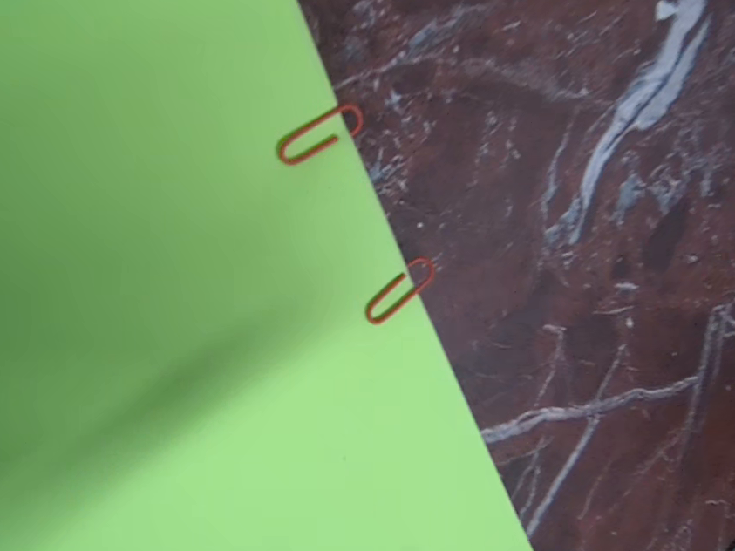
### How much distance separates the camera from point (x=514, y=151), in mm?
174 millimeters

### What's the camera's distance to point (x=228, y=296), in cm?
13.7 centimeters

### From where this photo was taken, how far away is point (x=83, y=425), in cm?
12.5 centimeters

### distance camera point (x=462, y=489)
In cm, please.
18.1 centimeters

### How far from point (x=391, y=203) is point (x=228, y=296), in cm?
4.9 centimeters

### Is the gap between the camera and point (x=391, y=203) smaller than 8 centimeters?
no

